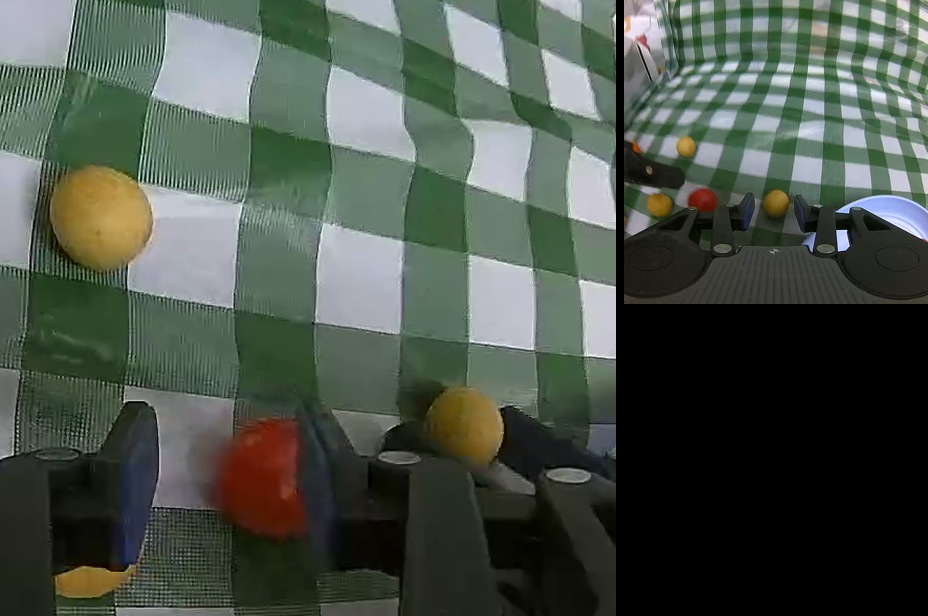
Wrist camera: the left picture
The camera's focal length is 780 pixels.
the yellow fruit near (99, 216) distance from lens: 183 mm.
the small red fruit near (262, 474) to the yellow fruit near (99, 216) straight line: 75 mm.
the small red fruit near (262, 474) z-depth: 189 mm.
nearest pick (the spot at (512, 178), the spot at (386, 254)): The spot at (386, 254).
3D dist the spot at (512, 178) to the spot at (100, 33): 164 mm.
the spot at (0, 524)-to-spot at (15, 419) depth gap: 93 mm.
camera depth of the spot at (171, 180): 215 mm.
